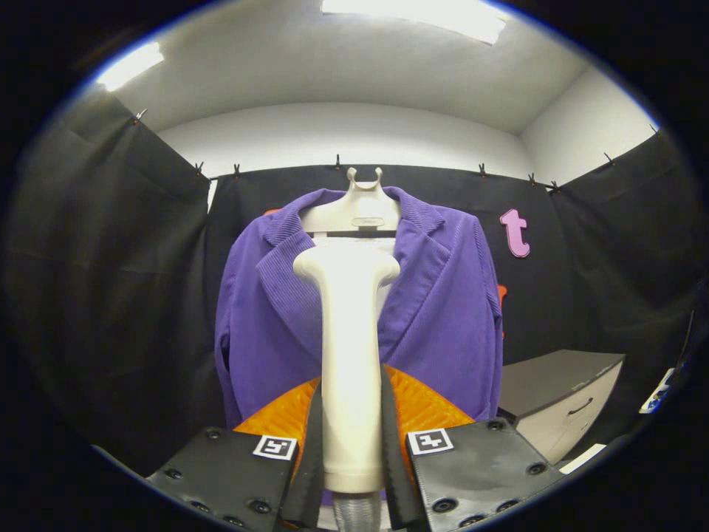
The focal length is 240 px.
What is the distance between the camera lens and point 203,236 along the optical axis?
1.035m

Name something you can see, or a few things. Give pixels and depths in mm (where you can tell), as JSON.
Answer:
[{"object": "purple corduroy jacket", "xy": [444, 318], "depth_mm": 310}, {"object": "low cabinet", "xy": [559, 403]}, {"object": "cream-white garment steamer", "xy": [348, 355], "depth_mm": 115}, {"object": "ribbed grey hose", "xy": [356, 511]}]

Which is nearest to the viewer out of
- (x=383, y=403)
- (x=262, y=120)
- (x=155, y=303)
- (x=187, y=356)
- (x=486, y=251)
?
(x=383, y=403)

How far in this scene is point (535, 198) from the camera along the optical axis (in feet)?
3.732

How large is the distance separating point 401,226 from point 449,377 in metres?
0.259

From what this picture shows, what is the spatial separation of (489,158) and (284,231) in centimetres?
213.5

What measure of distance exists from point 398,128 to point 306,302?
1.990 m

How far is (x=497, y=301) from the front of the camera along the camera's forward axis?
325mm

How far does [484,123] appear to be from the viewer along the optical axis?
6.101 ft

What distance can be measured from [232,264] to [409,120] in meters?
2.155

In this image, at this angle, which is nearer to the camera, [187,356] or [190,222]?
[187,356]

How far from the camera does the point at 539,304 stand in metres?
0.964

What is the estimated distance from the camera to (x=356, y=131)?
1.631 metres

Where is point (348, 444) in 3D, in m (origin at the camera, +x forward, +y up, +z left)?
(0.072, -0.082, 0.002)

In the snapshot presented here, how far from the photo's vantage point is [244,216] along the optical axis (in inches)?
43.45

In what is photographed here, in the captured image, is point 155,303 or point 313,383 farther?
point 155,303

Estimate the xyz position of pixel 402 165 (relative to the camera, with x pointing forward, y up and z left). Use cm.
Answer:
(119.8, 63.4, -25.9)

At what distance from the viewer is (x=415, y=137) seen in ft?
5.457
